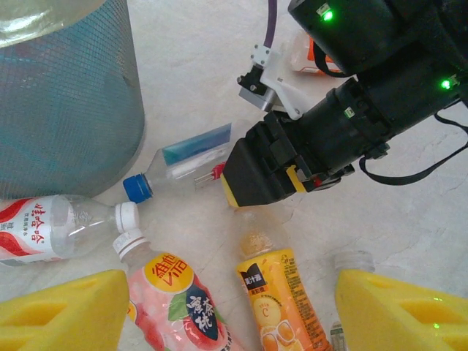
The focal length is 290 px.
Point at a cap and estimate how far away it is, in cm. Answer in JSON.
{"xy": [137, 188], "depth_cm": 30.7}
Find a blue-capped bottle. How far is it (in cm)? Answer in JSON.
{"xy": [186, 166], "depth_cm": 32.5}
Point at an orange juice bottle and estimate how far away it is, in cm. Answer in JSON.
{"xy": [288, 325], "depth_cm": 24.6}
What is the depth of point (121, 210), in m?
0.288
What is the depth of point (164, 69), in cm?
43.4
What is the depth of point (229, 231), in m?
0.339
